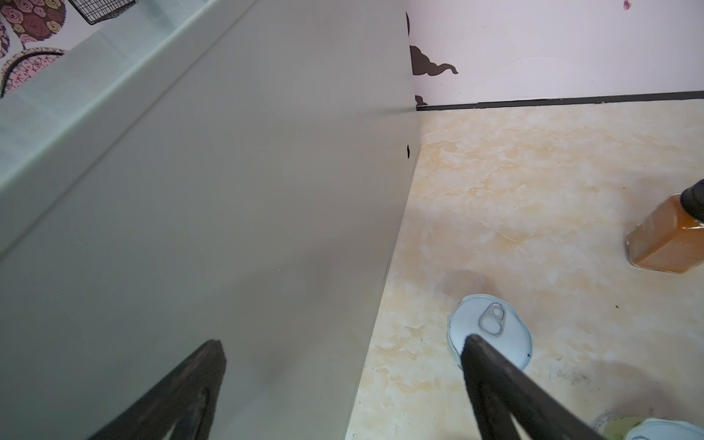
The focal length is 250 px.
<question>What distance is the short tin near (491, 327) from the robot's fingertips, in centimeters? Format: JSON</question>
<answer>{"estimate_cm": 22.9}</answer>
